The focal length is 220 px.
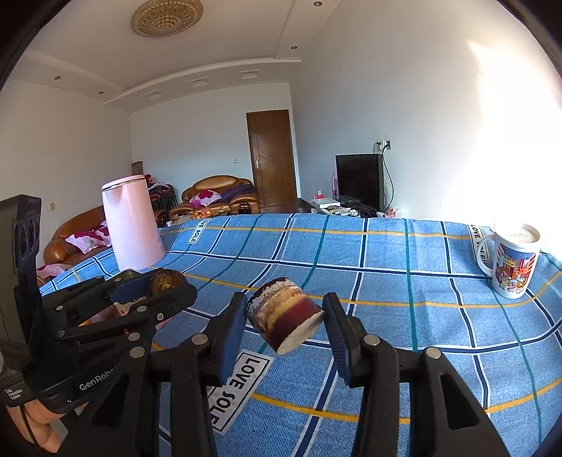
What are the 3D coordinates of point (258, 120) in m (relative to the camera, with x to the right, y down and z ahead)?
(-0.520, -2.507, 3.918)

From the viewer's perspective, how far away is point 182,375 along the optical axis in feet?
0.175

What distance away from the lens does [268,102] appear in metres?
3.808

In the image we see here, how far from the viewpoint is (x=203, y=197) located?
3.436m

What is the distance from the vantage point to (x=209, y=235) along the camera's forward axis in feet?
1.614

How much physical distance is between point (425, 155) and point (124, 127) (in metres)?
4.979

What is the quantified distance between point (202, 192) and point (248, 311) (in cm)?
383.7

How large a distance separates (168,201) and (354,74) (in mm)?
3664

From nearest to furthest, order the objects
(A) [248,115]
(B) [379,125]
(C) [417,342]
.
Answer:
(C) [417,342]
(B) [379,125]
(A) [248,115]

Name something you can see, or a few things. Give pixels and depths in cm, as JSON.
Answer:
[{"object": "cloth", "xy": [386, 281], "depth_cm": 29.1}, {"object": "fruit", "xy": [164, 281], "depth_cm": 14.9}]

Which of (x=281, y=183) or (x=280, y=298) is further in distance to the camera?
(x=281, y=183)

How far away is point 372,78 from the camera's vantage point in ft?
4.259

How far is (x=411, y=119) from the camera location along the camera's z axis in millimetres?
1082

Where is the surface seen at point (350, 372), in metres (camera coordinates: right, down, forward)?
(0.023, 0.045, 0.062)

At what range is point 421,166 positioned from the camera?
1.130 m

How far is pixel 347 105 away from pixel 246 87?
9.451 ft

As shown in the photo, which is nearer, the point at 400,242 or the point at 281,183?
the point at 400,242

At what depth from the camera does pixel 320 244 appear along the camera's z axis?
38.5 cm
